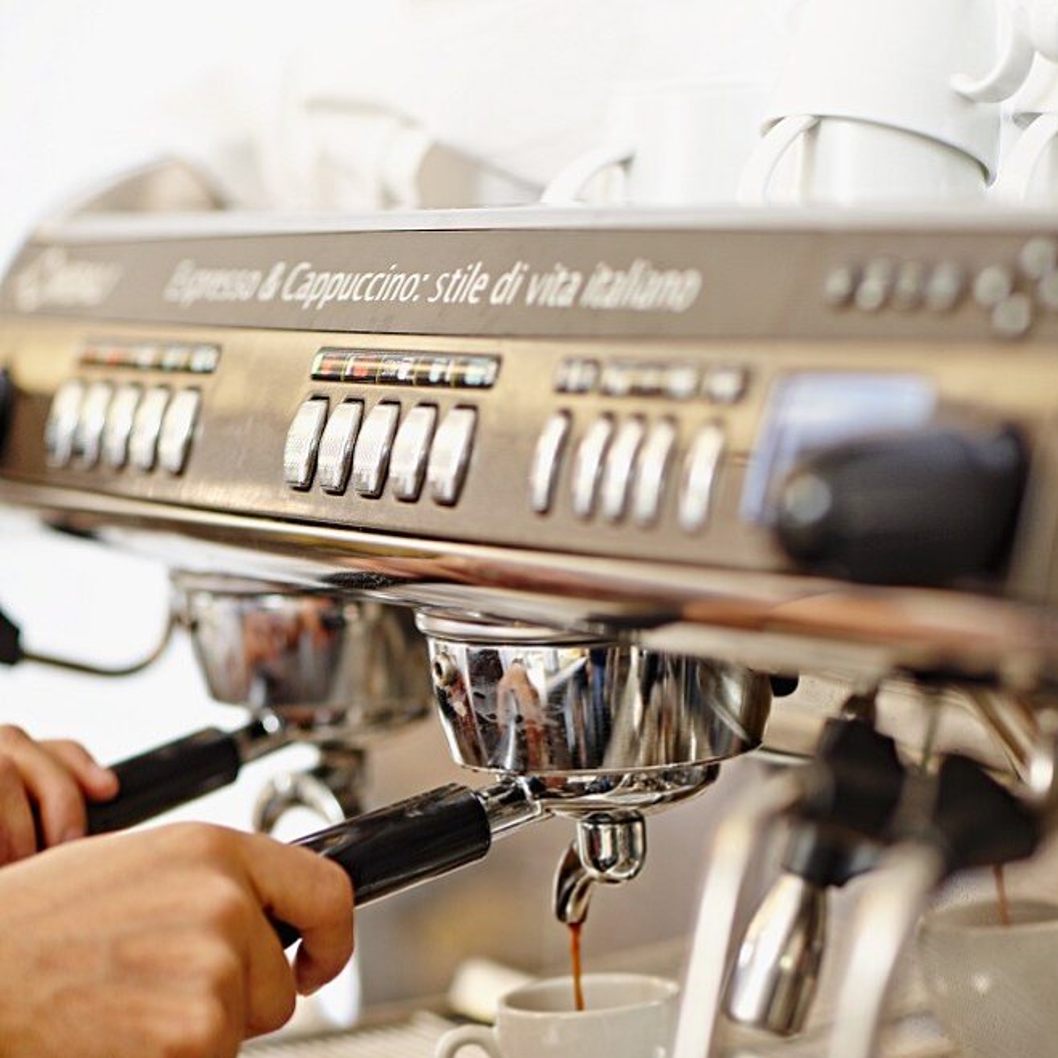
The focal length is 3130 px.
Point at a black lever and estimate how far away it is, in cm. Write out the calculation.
Pixel: (904, 508)
Endpoints: (774, 524), (1023, 490)
Apparent size = √((1023 - 774)² + (524 - 490)²) = 251 px
Actual size ≈ 5.6 cm
Depth = focal length × actual size / apparent size = 3130 × 5.6 / 251 = 69.8 cm
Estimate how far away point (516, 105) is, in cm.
126.3
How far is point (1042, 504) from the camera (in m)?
0.70
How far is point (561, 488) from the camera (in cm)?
80.1
